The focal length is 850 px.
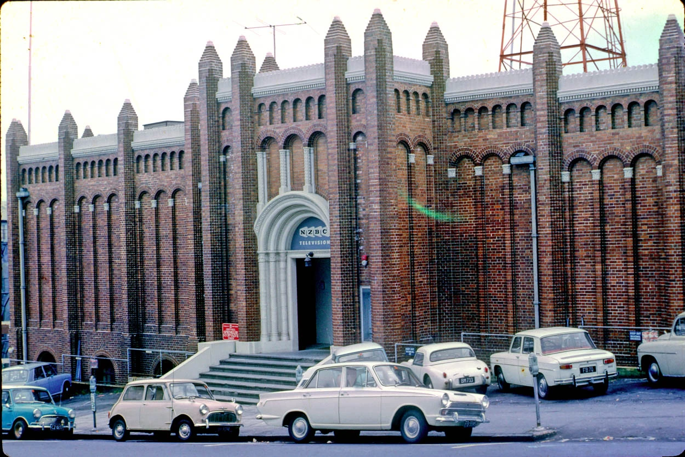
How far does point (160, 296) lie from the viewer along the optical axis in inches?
1291

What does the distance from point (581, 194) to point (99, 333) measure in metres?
20.5

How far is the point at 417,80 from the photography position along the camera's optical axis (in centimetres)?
2572

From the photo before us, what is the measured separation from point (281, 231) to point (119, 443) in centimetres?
1012

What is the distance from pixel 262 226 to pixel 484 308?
7599mm

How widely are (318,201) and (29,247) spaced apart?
58.8 ft

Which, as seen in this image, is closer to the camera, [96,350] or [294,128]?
[294,128]

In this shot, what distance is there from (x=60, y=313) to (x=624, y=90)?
2515cm

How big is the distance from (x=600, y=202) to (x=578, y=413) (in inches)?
316

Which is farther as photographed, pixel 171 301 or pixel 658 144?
pixel 171 301

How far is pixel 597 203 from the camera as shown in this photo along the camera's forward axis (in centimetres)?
2398

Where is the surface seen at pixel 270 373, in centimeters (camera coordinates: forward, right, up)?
(2558, -218, -439)

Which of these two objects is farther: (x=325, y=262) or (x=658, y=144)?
(x=325, y=262)

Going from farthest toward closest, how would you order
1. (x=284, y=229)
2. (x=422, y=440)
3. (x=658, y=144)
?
1. (x=284, y=229)
2. (x=658, y=144)
3. (x=422, y=440)

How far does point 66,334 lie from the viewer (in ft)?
117

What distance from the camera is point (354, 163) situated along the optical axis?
25375 mm

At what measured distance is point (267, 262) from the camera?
2775cm

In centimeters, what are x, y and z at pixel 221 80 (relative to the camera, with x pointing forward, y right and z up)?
(2864, -409, 501)

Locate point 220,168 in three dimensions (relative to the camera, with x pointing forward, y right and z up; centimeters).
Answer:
(2903, -420, 205)

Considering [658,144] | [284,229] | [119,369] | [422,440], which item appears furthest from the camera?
[119,369]

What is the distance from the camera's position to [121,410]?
19.8m

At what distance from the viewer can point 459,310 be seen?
2625 cm

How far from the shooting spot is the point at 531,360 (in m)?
17.1
